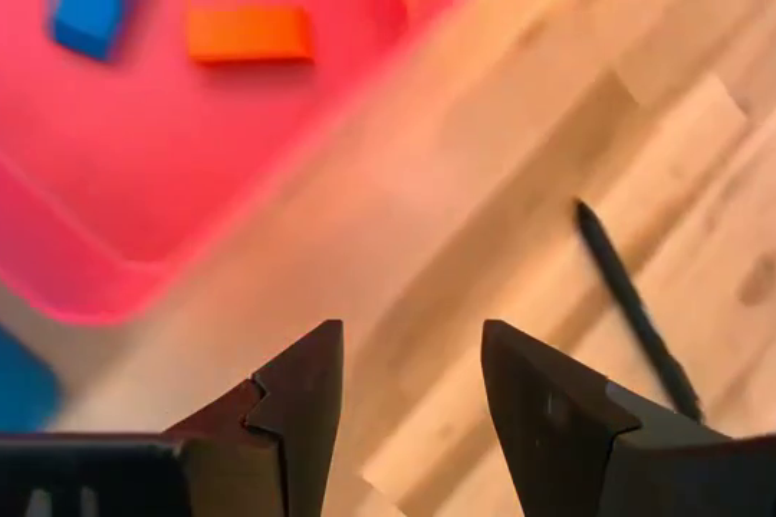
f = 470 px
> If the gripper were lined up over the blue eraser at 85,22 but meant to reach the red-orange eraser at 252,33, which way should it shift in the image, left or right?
Right
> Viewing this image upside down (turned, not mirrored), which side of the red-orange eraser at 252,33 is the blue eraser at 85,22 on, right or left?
Right
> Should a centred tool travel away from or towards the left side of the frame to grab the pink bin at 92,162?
Towards
